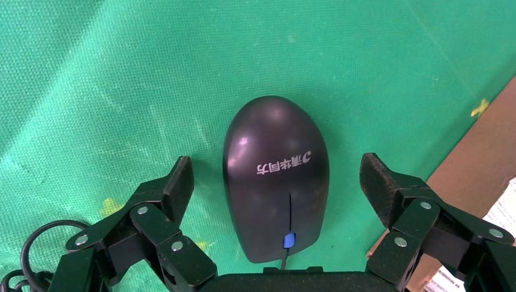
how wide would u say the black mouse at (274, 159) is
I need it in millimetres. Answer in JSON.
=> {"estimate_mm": 57}
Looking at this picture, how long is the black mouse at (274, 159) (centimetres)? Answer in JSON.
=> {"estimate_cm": 9.3}
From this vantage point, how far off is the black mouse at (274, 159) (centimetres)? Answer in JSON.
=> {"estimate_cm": 13.1}
